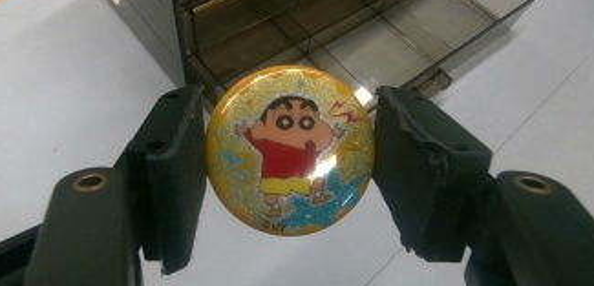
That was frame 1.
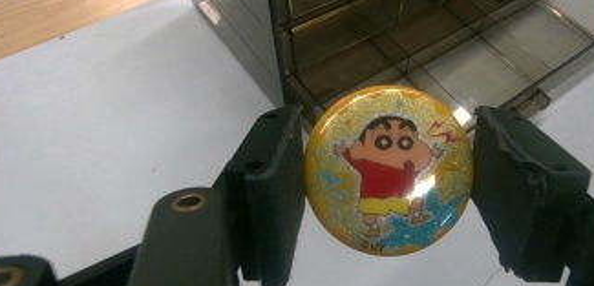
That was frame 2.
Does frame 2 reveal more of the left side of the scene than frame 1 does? Yes
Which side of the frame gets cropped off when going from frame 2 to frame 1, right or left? Left
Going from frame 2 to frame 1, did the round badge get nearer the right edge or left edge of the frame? Left edge
